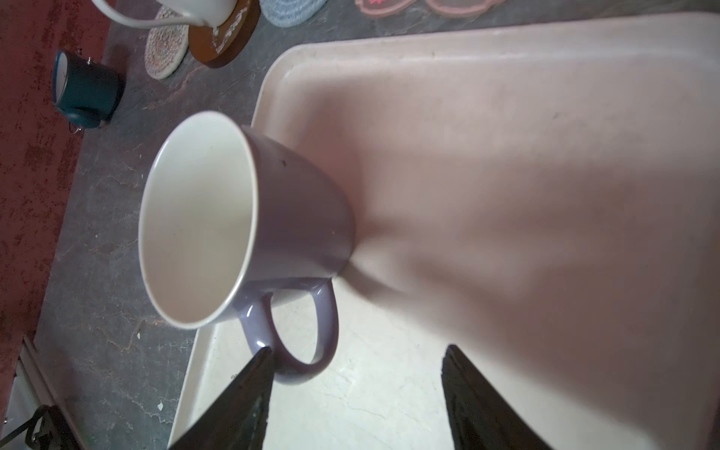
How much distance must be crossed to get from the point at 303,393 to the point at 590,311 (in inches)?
6.67

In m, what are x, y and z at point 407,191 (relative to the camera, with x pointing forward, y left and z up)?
(0.155, -0.032, 0.017)

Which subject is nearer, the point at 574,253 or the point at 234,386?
the point at 234,386

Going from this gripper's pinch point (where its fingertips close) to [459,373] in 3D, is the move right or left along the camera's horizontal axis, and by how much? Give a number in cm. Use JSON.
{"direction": "right", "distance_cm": 3.3}

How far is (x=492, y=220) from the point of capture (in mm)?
132

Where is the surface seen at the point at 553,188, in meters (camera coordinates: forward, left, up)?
(0.121, -0.096, 0.014)

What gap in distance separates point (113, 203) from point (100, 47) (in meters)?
0.357

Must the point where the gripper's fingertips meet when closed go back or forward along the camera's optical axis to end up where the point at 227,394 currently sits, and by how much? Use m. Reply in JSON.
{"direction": "back", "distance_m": 0.024}

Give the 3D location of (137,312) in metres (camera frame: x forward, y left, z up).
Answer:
(0.294, 0.255, -0.101)

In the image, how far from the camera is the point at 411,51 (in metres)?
0.161

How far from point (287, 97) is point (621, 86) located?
0.682 feet

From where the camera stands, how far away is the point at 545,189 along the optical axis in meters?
0.123

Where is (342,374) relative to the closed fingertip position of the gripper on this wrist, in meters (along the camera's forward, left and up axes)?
(0.066, 0.009, -0.041)

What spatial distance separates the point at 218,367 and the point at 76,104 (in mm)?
420

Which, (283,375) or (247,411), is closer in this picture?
(247,411)

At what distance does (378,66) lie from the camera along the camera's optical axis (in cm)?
17.5

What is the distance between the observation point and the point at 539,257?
0.121 meters

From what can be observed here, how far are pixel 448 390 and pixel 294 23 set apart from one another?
0.877 ft

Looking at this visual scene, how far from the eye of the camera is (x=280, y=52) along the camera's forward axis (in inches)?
9.05

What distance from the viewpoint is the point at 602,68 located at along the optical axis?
118 millimetres

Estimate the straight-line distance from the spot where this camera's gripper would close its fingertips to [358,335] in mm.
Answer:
67

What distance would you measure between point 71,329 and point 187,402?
1.052ft

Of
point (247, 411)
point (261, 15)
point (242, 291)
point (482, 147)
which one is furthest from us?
point (261, 15)

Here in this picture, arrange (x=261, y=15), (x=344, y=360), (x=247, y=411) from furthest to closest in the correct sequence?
(x=261, y=15) → (x=344, y=360) → (x=247, y=411)

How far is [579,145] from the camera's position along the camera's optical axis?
4.66 inches

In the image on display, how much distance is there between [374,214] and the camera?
0.163 meters

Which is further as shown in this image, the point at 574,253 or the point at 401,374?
the point at 401,374
